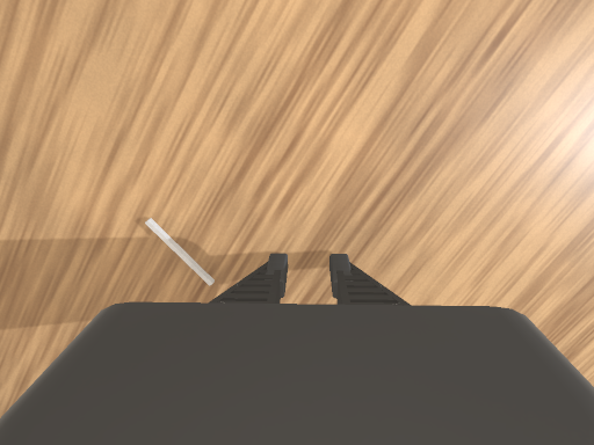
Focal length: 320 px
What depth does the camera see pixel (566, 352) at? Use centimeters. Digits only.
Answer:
15.7
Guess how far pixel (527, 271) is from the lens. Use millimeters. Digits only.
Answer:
142
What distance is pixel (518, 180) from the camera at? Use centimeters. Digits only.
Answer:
12.8
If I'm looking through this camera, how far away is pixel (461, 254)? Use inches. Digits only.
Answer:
5.4
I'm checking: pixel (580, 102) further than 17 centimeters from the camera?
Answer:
no
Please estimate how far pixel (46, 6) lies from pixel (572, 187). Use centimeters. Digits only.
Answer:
19.9
